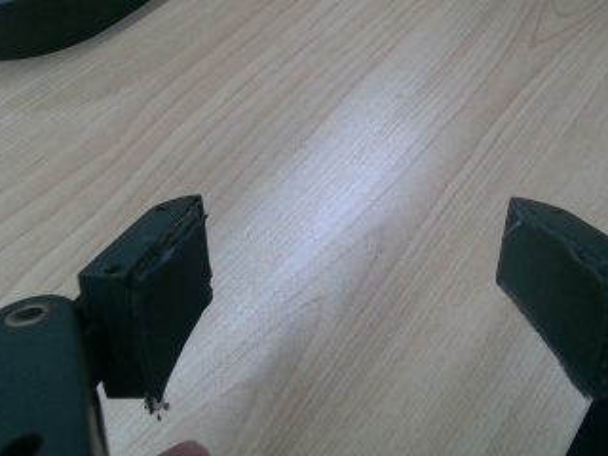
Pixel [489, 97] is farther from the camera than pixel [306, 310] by 4 cm.
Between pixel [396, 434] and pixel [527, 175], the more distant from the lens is pixel [527, 175].
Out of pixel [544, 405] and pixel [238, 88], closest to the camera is pixel [544, 405].
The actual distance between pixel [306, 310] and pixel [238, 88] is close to 12 cm.
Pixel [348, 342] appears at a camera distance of 16 cm.
